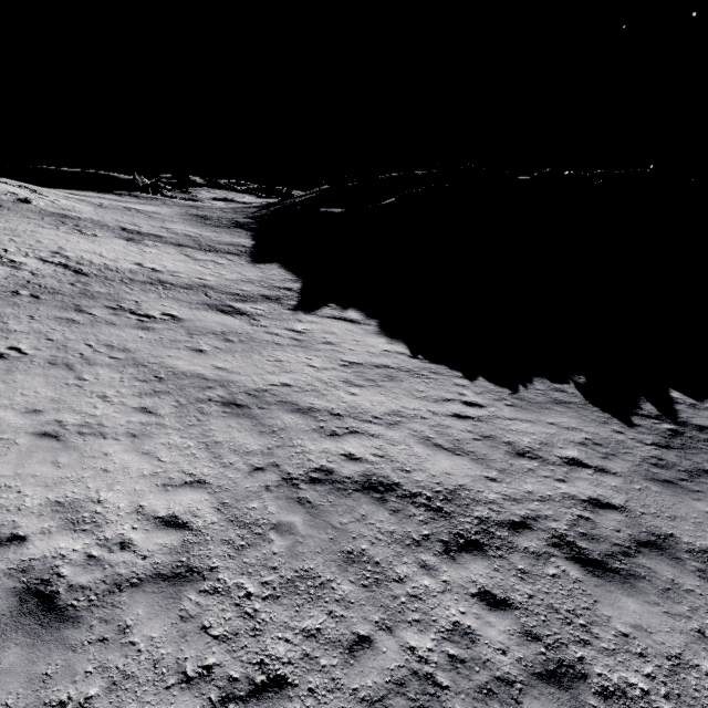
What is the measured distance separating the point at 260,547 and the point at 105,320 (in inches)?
510

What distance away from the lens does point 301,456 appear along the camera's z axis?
28.9ft

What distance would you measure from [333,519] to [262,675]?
273 cm

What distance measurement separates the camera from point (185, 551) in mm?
6152

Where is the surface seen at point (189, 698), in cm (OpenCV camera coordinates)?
(-204, 428, 440)

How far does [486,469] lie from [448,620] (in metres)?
4.14

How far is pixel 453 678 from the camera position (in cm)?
488

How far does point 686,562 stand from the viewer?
6902 millimetres

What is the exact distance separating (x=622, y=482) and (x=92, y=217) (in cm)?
4867

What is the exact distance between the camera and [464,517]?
755cm

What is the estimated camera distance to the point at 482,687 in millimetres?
4809

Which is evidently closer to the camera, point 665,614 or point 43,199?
point 665,614

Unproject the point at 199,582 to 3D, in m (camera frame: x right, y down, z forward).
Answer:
(-2.49, 3.68, 5.71)

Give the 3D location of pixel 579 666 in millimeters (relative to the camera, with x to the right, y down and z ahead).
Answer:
(3269, 4538, 5141)

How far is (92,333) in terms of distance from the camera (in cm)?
1337

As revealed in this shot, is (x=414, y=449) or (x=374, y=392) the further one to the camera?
(x=374, y=392)

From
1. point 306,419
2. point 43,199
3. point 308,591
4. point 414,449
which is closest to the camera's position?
point 308,591

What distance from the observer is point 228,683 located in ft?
15.1

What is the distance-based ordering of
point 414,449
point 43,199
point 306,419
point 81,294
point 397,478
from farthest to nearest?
point 43,199
point 81,294
point 306,419
point 414,449
point 397,478

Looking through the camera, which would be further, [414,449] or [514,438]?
[514,438]

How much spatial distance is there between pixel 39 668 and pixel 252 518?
328 cm

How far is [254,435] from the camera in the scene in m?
9.35

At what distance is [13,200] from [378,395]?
43.6 meters
